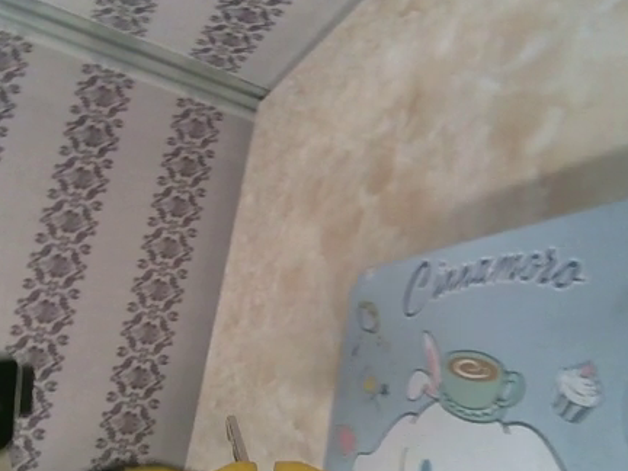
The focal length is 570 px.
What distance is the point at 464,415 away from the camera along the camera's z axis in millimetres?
190

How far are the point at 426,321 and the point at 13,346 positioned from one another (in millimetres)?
614

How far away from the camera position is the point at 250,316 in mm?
613

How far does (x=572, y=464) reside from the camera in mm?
151

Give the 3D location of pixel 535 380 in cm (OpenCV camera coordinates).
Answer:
(6.4, 4.2, 16.8)

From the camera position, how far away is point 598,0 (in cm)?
29.9

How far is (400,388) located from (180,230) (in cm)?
61.0

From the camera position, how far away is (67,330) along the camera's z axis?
0.698 meters

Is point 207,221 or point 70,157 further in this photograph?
point 207,221

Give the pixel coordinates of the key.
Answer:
(233, 439)

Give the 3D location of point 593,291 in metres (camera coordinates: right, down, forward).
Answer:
(0.076, 0.015, 0.160)

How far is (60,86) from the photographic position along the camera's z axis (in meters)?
0.742

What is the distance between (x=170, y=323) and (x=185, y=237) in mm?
121

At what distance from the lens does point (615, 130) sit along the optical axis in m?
0.266

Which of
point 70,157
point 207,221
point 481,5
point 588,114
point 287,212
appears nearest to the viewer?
point 588,114

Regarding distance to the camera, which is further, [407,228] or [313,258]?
[313,258]

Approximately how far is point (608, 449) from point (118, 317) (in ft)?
2.214

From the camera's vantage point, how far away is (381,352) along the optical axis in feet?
0.792
